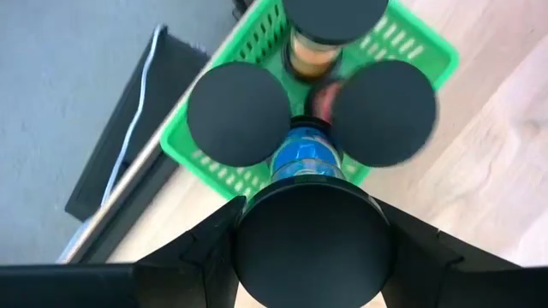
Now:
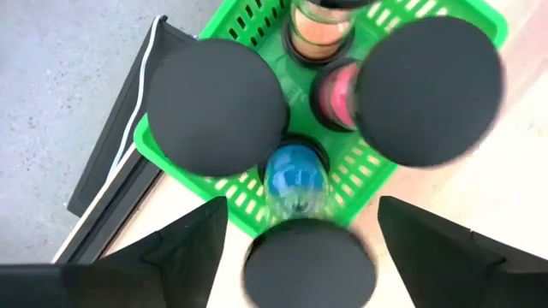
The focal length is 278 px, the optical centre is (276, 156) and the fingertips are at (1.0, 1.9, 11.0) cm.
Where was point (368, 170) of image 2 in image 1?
[353, 168]
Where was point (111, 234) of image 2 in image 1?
[125, 231]
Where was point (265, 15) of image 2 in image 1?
[267, 39]
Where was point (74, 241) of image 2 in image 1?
[88, 239]
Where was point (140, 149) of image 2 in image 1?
[165, 151]
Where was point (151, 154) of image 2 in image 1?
[174, 155]
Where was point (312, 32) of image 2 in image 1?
[306, 56]
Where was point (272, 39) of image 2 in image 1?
[273, 57]
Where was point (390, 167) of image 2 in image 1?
[365, 169]
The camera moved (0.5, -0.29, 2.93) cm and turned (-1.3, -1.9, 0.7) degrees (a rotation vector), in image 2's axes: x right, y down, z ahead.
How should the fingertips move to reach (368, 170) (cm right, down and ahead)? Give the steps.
In image 1: (353, 168)
Lens distortion: small
With the camera's turn undone = (353, 168) rotated by (1.3, 1.9, -0.7) degrees = (363, 161)
Disparity in y = 161 - 170 = -9 px, too small to triangulate
Depth: about 14.1 cm
Right of the camera = (x - centre x) * depth / focal length = (368 - 276) * 14.1 / 278 = 4.7 cm
Down from the camera = (y - centre y) * depth / focal length = (170 - 156) * 14.1 / 278 = 0.7 cm
From the fingertips = (right, down, depth) - fingertips = (4.7, 0.7, 14.1) - (1.0, 1.9, 11.0) = (3.7, -1.2, 3.1) cm
Would closing now pinch that exact spot? no
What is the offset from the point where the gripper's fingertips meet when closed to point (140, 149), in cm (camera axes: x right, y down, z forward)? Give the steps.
In image 1: (165, 151)
Lens distortion: small
With the camera's turn undone = (165, 151) rotated by (1.3, 1.9, -0.7) degrees = (175, 146)
Disparity in x = 175 - 140 = 35 px
Pixels from centre = 175 - 276 = -101 px
Depth = (focal length * move right - pixels from centre * move ahead) / disparity = (278 * 0.5 - (-101) * 2.93) / 35 = (139 - (-295.93)) / 35 = 434.93 / 35 = 12.4 cm
Right of the camera = (x - centre x) * depth / focal length = (140 - 276) * 12.4 / 278 = -6.1 cm
Down from the camera = (y - centre y) * depth / focal length = (149 - 156) * 12.4 / 278 = -0.3 cm
From the fingertips = (right, down, depth) - fingertips = (-6.1, -0.3, 12.4) - (1.0, 1.9, 11.0) = (-7.1, -2.2, 1.4) cm
Would closing now pinch that exact spot? no
